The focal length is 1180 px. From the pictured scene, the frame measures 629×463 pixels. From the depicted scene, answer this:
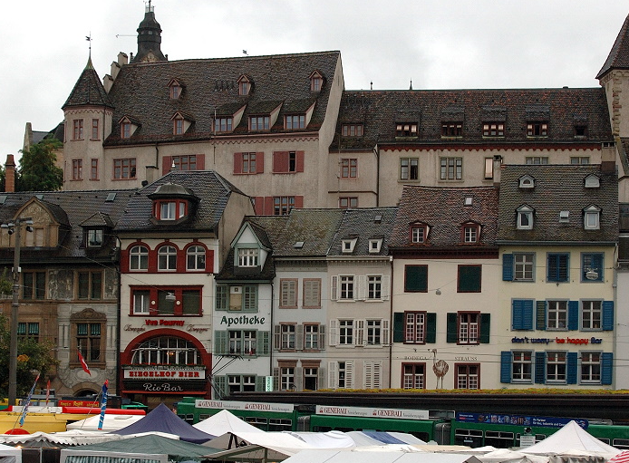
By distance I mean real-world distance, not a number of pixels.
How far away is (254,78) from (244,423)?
45.9 metres

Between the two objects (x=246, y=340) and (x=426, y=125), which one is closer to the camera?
(x=246, y=340)

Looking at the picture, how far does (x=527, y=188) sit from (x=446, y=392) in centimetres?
1450

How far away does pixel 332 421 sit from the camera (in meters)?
46.3

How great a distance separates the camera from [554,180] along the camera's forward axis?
2468 inches

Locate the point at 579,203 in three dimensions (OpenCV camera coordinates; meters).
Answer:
(13.65, -1.44, 61.03)

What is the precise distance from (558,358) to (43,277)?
94.0ft

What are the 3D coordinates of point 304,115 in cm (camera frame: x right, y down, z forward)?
(-65, -720, 7319)

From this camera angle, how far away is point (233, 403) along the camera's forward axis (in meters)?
48.0

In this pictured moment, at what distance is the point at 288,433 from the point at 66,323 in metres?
34.9

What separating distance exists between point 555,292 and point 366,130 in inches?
826

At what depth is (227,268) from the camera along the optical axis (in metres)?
63.5

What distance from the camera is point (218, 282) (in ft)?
207

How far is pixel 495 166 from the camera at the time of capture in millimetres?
68909

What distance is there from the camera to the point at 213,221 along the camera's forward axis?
63.7m

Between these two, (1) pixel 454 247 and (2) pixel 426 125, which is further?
(2) pixel 426 125

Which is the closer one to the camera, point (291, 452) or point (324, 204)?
point (291, 452)

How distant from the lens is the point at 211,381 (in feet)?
204

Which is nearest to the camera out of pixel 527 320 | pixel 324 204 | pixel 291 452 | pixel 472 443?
pixel 291 452

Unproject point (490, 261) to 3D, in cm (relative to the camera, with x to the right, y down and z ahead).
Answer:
(891, 152, 5974)

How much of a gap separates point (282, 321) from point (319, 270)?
10.8 ft

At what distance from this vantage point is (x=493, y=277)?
196 ft

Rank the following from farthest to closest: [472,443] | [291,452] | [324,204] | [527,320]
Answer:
[324,204]
[527,320]
[472,443]
[291,452]
